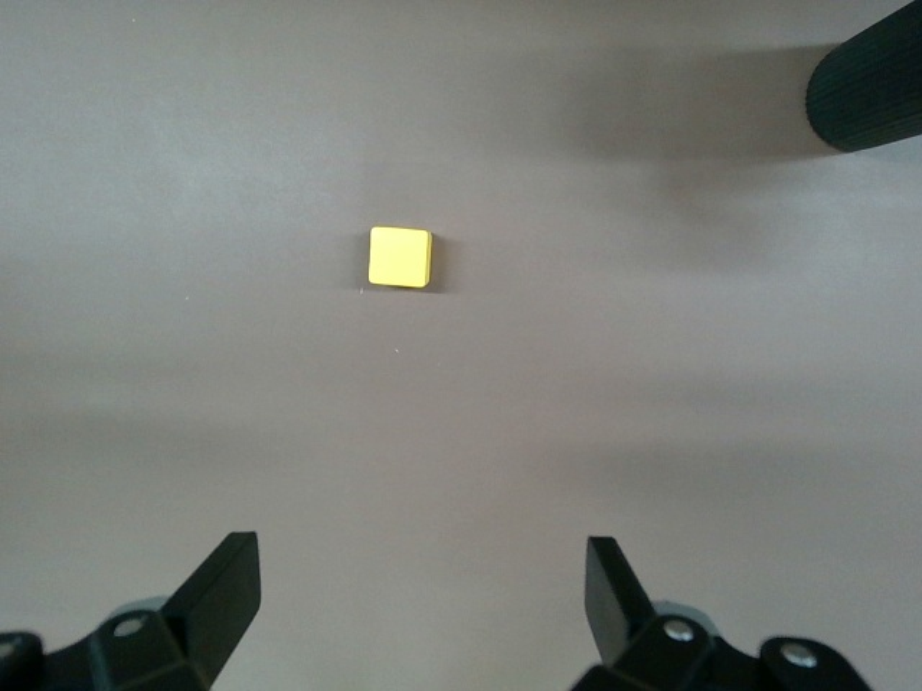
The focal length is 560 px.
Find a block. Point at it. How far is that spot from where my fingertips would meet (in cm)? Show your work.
Where the fingertips would meet: at (427, 550), depth ≈ 16.4 cm
Block: at (399, 255), depth ≈ 48.2 cm
Ahead = object depth - fingertip depth = 48.2 - 16.4 = 31.8 cm
Right of the fingertips ≈ -4.5 cm
Down from the fingertips ≈ -13.9 cm
Distance = √(ahead² + right² + down²) = √(31.8² + (-4.5)² + (-13.9)²) = 35.0 cm
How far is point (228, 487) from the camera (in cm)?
57.8
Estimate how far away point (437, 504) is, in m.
0.58
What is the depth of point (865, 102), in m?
0.42
